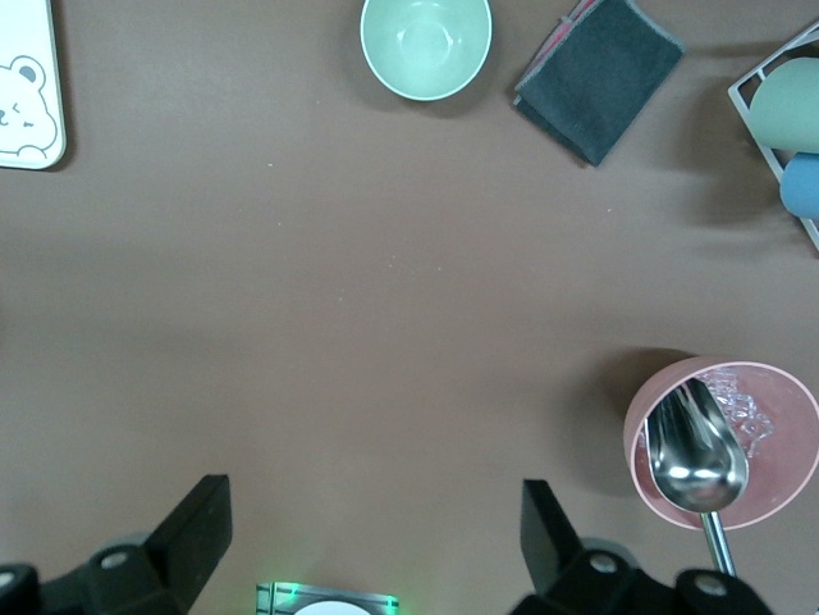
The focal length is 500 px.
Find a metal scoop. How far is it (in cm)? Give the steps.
Position in the image: (698, 460)
Edge pixels: (669, 500), (747, 459)
Span in the image = √((747 − 669)² + (500 − 459)²) = 88 px
Actual span ≈ 9.1 cm
Depth = focal length × actual span ÷ span in the image = 500 × 9.1 ÷ 88 = 51.7 cm
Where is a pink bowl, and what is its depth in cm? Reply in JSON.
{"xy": [783, 461], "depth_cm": 54.3}
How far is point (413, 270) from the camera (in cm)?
56.1
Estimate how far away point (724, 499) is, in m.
0.516
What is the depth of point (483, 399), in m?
0.601
